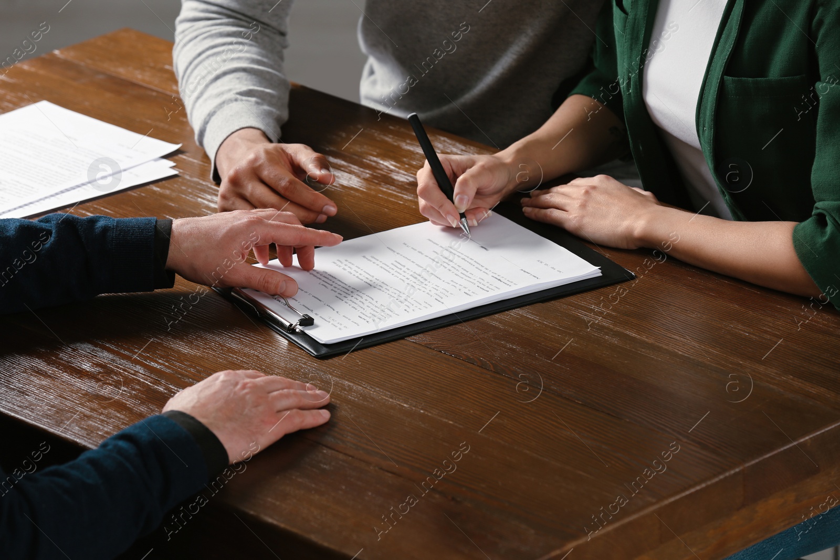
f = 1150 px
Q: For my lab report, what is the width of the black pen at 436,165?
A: approximately 1.0 cm
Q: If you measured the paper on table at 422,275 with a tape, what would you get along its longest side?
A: approximately 29.6 cm
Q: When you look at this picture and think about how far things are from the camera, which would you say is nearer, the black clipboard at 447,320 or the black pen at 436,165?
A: the black clipboard
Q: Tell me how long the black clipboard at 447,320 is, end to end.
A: approximately 29.5 cm
